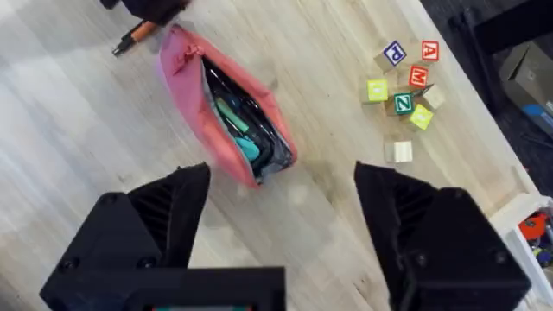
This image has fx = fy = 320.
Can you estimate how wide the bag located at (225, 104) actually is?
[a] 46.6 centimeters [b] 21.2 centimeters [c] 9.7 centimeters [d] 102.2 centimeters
c
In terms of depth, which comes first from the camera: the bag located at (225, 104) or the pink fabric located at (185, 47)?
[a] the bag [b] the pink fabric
b
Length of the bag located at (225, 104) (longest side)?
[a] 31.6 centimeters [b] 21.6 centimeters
b
